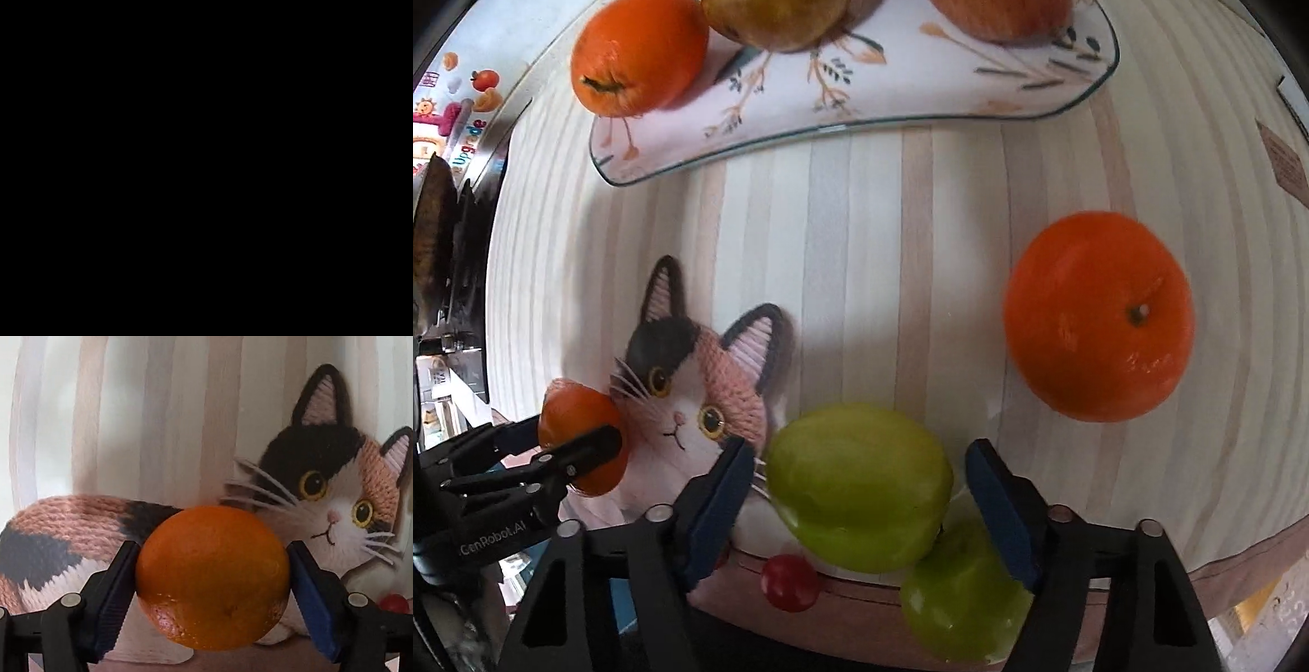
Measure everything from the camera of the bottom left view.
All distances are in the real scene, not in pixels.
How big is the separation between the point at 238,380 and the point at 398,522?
13.2cm

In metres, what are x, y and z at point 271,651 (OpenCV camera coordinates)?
(0.042, 0.098, 0.160)

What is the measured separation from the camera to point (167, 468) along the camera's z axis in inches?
4.97

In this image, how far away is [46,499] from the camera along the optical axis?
126mm

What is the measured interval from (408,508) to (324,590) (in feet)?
0.378

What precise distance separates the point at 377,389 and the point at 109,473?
0.491 ft

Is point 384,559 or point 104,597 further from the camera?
point 384,559

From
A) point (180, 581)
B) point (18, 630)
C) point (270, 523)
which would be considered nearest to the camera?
point (18, 630)

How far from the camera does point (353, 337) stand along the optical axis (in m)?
0.114

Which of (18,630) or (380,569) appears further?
(380,569)

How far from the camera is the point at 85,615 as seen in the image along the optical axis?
7.0 cm

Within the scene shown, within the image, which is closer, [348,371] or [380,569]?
[348,371]

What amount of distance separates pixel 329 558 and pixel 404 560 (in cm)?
6.7

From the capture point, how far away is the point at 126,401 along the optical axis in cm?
11.7

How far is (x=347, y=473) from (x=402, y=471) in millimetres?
43

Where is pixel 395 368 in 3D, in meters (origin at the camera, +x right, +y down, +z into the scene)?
(0.112, -0.076, 0.120)

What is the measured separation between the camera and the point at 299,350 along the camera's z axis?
4.55 inches

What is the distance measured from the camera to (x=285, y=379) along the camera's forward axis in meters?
0.119

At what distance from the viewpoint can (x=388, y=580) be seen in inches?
6.13

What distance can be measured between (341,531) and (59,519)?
152mm

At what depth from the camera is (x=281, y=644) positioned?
0.159 metres

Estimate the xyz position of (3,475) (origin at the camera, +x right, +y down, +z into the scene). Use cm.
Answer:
(-11.1, -1.2, 12.0)

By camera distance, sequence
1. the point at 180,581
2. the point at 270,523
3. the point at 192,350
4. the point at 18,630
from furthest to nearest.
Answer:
1. the point at 270,523
2. the point at 192,350
3. the point at 180,581
4. the point at 18,630
